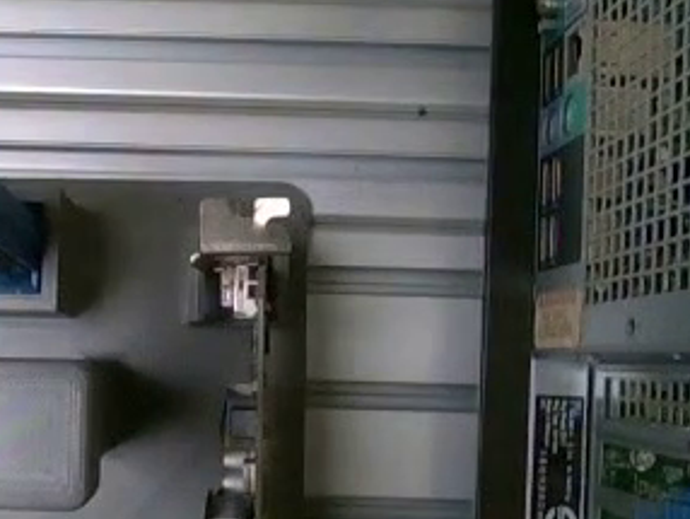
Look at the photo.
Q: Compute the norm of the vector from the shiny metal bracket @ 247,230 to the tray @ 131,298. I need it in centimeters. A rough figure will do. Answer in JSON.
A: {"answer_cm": 12}
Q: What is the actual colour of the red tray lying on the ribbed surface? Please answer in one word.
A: Grey
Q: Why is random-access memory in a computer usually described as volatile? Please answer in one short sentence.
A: It loses its contents when the power is removed.
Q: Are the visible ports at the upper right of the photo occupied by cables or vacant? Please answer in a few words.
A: Vacant, without cables
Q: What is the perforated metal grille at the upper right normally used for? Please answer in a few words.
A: Ventilation and airflow
